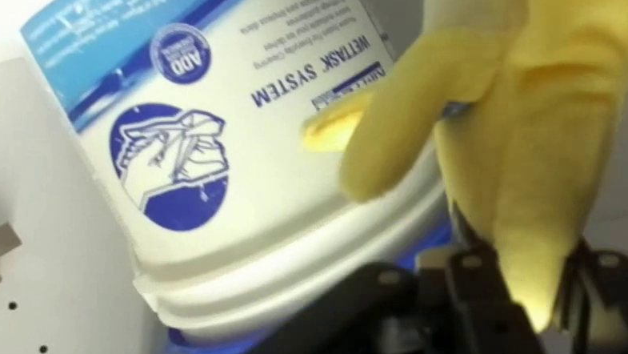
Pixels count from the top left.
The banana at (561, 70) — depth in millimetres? 133
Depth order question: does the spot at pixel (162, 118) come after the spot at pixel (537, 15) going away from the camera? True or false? true
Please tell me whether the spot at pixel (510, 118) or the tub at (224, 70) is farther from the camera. tub at (224, 70)
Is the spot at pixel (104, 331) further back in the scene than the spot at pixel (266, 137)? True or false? true
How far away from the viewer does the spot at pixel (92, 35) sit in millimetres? 247
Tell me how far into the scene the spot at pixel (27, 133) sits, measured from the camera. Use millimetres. 401
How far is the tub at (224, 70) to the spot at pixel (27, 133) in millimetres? 214
